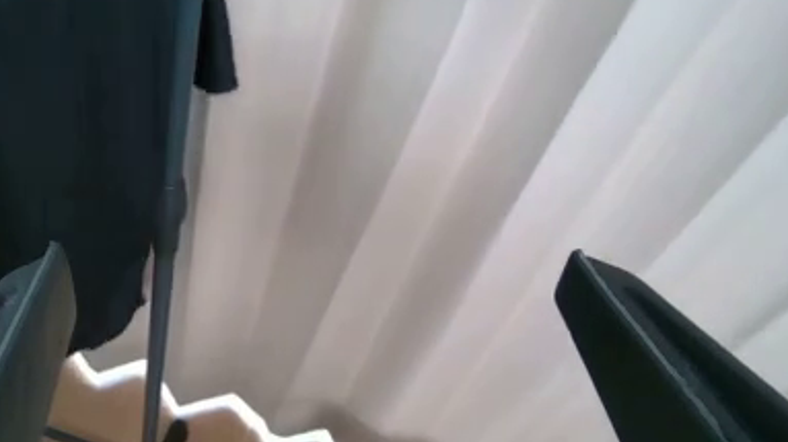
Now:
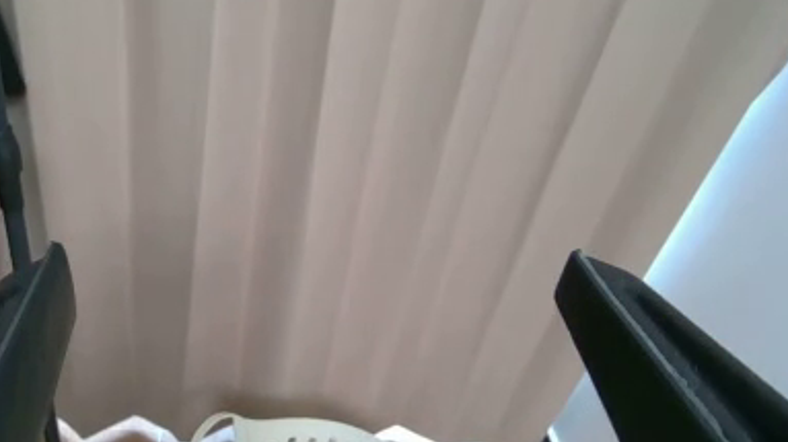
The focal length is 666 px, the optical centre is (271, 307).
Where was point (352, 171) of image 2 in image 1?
[535, 252]
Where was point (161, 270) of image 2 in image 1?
[299, 286]
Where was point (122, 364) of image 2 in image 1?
[234, 354]
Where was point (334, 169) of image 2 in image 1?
[515, 245]
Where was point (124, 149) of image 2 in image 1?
[297, 166]
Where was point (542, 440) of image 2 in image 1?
out of view
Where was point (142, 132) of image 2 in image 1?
[321, 155]
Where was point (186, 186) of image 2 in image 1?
[350, 218]
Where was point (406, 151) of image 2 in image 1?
[604, 248]
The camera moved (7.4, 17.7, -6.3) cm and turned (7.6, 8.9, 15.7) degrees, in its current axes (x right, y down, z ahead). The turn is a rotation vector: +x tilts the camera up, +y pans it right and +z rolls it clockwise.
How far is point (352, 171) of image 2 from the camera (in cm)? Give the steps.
In image 1: (535, 252)
Lens distortion: small
Corrected for the turn = (535, 252) rotated by (-7.6, -8.9, -15.7) degrees = (409, 288)
Parallax in y = 288 − 171 = 117 px
Pixels from centre = 288 − 307 = -19 px
Depth = (focal length × move down − pixels from centre × move ahead) ÷ parallax = (666 × 17.7 − (-19) × (-6.3)) ÷ 117 = (11788.2 − 119.7) ÷ 117 = 11668.5 ÷ 117 = 99.7 cm
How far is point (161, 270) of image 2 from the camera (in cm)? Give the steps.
In image 1: (299, 286)
Lens distortion: small
Corrected for the turn = (299, 286) rotated by (-7.6, -8.9, -15.7) degrees = (202, 381)
Parallax in y = 381 − 270 = 111 px
Pixels from centre = 381 − 307 = 74 px
Depth = (focal length × move down − pixels from centre × move ahead) ÷ parallax = (666 × 17.7 − 74 × (-6.3)) ÷ 111 = (11788.2 − (-466.2)) ÷ 111 = 12254.4 ÷ 111 = 110.4 cm
